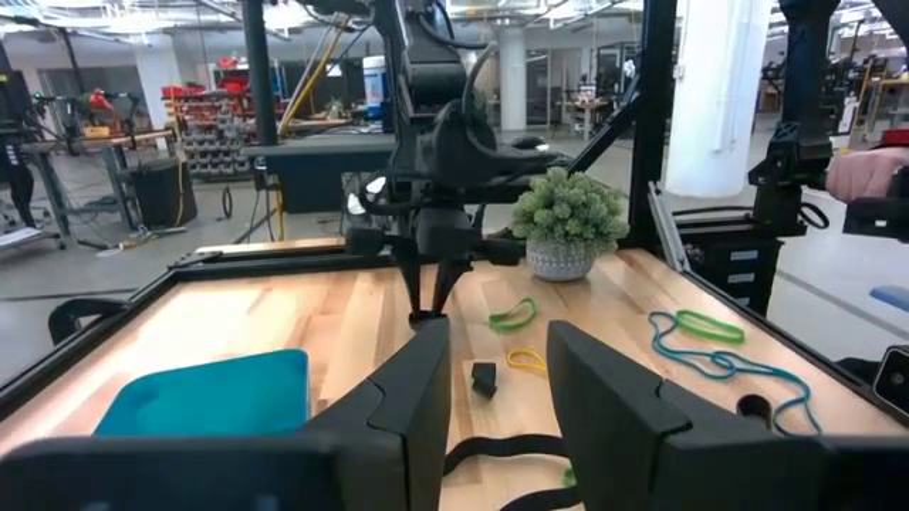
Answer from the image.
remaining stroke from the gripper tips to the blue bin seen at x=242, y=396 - 20.0 centimetres
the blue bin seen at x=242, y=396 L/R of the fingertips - left
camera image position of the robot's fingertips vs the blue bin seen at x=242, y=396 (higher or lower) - higher
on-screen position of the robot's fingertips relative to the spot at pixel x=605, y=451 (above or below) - above
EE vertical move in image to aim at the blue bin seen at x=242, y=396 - down
